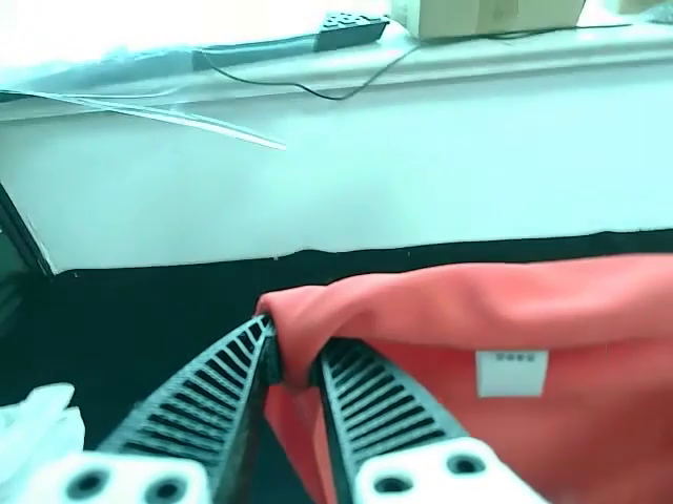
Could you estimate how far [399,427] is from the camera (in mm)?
86

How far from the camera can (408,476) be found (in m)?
0.073

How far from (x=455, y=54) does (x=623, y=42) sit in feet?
0.548

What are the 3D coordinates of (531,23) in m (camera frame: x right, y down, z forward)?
(0.195, -0.226, 0.479)

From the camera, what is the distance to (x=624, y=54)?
1.602ft

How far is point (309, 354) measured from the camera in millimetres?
116

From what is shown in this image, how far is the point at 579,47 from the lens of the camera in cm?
47.8

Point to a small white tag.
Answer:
[512,372]

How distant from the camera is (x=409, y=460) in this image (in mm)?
75

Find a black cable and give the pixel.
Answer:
[339, 98]

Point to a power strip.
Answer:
(352,25)

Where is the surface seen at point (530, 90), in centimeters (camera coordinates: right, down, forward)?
(20.9, -17.0, 51.5)

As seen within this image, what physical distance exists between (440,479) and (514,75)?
1.701 ft

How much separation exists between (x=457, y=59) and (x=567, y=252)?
301 mm

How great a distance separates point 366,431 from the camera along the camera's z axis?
0.283 ft

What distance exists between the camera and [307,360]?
116 millimetres
